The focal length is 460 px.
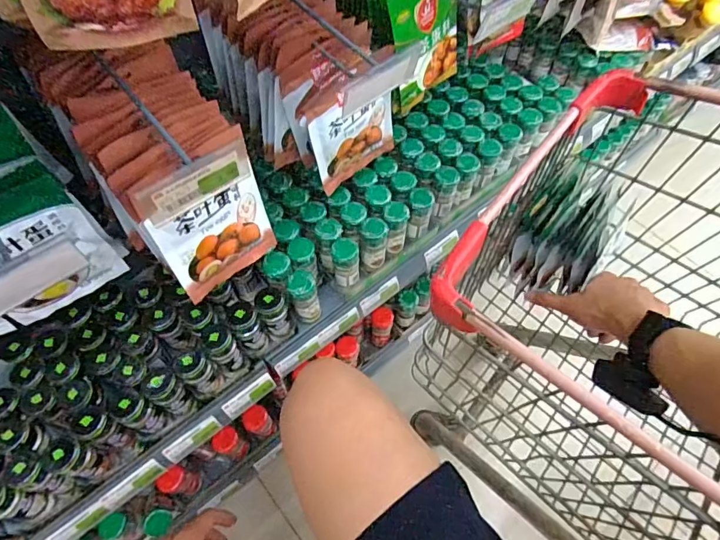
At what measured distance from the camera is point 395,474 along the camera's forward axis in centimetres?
42.3

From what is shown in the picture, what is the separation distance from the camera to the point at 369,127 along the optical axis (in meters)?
0.605

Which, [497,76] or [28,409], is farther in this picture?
[497,76]

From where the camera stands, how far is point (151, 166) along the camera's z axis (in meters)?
0.437

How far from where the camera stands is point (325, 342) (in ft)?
2.417

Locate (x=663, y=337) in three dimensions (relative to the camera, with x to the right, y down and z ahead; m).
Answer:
(0.287, 0.064, 0.431)

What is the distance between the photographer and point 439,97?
80.3cm

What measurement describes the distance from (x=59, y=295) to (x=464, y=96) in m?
0.685

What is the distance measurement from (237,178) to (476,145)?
0.470 metres

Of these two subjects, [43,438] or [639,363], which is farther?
[43,438]

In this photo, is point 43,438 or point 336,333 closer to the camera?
point 43,438

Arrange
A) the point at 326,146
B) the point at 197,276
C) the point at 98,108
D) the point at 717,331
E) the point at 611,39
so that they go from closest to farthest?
the point at 98,108 → the point at 197,276 → the point at 326,146 → the point at 717,331 → the point at 611,39

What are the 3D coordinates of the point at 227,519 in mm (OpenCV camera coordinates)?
(-155, 293, 536)

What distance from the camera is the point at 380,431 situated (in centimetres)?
44.2

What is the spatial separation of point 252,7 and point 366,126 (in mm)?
244

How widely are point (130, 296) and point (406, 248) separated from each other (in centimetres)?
42.1

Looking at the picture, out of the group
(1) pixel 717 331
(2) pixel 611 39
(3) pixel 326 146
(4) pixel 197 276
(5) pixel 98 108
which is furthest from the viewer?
(2) pixel 611 39

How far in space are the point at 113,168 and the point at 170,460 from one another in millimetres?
423

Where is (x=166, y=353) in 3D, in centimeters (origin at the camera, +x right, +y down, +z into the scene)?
(-27.0, 11.7, 63.8)

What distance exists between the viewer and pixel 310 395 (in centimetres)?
47.7

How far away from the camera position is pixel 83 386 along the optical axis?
580 mm

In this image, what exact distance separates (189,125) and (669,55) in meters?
0.990

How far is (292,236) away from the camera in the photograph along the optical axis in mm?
684
